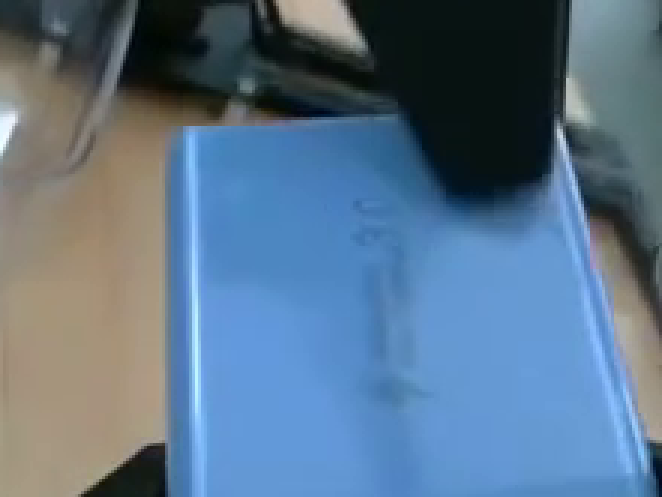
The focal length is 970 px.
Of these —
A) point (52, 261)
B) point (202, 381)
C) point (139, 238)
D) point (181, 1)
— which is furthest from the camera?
point (181, 1)

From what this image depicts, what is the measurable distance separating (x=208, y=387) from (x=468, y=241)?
0.096 feet

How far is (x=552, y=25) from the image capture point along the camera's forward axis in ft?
0.322

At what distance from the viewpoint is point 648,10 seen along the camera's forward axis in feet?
12.679

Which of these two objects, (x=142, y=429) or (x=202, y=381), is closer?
(x=202, y=381)

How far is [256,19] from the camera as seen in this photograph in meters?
0.601

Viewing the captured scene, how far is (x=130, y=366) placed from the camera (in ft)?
1.379

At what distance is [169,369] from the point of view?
0.300 feet

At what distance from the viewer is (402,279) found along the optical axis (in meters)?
0.095

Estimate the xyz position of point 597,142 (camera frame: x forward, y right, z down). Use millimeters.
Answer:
(757, 203, -80)

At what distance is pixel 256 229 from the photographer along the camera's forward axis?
0.099 meters

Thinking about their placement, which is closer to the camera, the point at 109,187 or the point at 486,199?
the point at 486,199

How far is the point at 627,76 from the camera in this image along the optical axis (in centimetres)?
332.8

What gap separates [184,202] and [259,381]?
2.2 cm

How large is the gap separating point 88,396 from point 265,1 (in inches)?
12.38

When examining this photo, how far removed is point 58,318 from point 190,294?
0.341 meters

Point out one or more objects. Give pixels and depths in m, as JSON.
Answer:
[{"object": "pale-blue charger", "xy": [390, 390], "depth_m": 0.089}]

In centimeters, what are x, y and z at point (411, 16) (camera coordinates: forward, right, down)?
(10.0, 0.8, -2.3)
